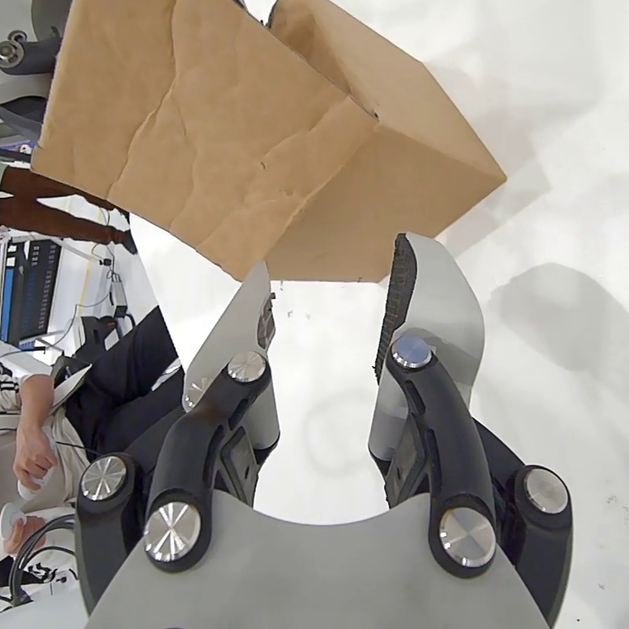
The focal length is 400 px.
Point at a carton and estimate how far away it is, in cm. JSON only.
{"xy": [228, 119], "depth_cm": 11.5}
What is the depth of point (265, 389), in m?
0.085
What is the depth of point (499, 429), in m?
0.151
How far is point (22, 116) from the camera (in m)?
0.124
